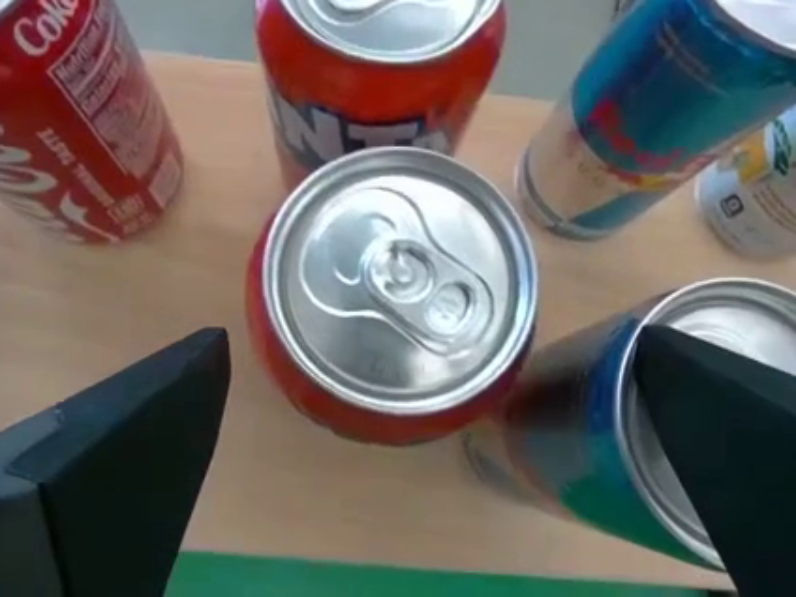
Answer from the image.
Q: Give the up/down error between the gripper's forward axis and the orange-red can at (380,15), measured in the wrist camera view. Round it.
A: 6 centimetres up
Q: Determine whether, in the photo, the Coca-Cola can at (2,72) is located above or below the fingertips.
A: above
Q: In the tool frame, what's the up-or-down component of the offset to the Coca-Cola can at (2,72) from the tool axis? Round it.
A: 5 centimetres up
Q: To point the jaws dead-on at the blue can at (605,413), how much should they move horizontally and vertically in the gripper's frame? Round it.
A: 3 centimetres to the right; 1 centimetre down
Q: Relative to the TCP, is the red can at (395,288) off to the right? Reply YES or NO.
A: NO
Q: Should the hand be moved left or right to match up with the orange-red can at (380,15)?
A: left
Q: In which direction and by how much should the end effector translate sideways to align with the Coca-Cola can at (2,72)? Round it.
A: 10 centimetres to the left
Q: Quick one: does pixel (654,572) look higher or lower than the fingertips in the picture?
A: lower
